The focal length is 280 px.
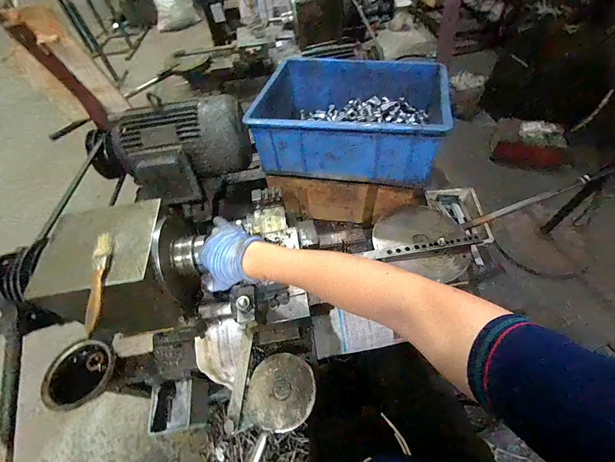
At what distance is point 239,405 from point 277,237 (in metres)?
0.28

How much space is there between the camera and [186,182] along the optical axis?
65.3cm

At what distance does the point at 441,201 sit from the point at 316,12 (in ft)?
2.96

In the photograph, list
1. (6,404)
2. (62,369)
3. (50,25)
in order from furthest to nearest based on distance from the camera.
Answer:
(50,25) → (62,369) → (6,404)

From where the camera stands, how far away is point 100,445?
115.0cm

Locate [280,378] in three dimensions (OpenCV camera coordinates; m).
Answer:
(-0.040, 0.222, 0.424)

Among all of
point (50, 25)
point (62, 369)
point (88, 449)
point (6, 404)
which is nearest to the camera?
point (6, 404)

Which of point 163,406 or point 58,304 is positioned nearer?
point 58,304

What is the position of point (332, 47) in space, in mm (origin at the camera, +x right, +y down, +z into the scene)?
(82, -587, 902)

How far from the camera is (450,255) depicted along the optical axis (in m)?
0.55

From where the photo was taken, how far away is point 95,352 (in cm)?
60.1

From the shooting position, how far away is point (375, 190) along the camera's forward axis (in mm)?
659

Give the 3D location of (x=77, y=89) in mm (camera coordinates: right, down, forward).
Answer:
(-624, -384, 764)

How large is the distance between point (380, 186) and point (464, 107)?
208.4 cm

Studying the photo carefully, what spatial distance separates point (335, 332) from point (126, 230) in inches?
17.34

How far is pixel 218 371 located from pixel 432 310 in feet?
1.75

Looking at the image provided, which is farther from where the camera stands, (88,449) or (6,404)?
(88,449)

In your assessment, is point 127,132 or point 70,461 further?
point 70,461

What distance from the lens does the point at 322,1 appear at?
3.544 feet

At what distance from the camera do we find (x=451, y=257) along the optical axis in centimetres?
54.8

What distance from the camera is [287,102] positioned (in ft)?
2.62

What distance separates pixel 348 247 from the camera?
61.7cm

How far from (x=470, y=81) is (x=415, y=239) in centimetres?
216.9
